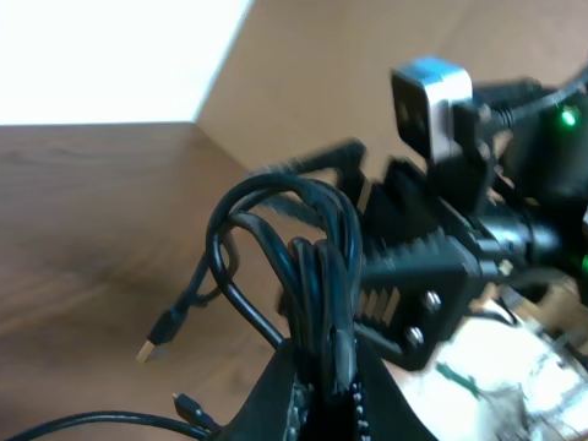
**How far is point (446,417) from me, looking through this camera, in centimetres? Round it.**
199 cm.

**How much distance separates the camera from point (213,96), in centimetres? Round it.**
98 cm.

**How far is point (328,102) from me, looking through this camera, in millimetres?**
867 mm.

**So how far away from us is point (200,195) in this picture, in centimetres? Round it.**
79 cm.

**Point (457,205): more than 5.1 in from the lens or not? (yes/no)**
Yes.

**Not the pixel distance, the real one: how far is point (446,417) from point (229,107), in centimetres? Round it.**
190 cm.

